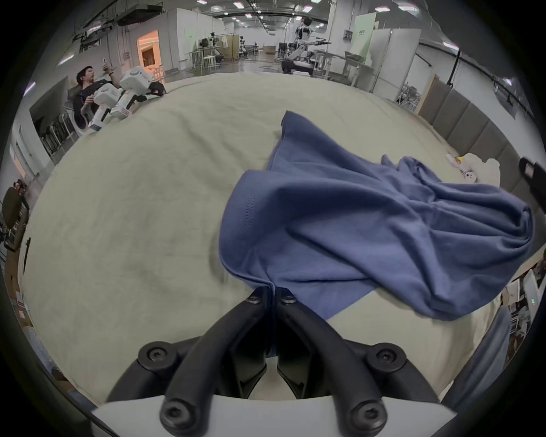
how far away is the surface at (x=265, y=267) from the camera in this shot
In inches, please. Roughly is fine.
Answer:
Approx. 5 inches
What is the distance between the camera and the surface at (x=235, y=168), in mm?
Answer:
Approx. 201 millimeters
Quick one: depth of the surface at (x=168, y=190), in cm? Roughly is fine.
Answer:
Approx. 18 centimeters
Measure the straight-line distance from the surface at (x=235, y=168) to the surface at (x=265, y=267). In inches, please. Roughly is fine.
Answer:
Approx. 5 inches
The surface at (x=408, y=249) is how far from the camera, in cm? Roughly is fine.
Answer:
Approx. 15 centimeters
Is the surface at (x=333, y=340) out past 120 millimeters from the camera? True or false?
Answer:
False
